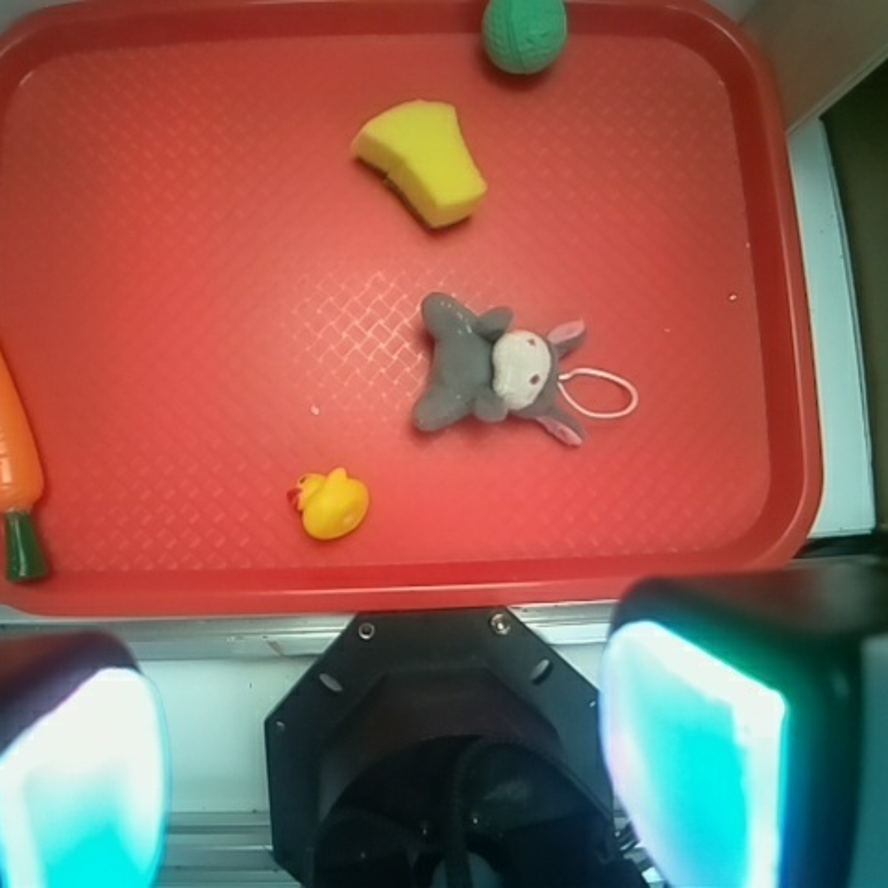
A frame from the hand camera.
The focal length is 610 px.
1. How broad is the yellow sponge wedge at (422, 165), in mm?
39 millimeters
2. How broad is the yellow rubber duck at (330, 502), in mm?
31 millimeters
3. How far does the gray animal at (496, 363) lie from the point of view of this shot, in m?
0.257 meters
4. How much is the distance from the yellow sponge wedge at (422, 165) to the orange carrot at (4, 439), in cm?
22.4 centimeters
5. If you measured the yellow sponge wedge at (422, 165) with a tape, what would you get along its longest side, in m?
0.061 meters
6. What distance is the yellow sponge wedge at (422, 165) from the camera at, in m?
0.269 meters
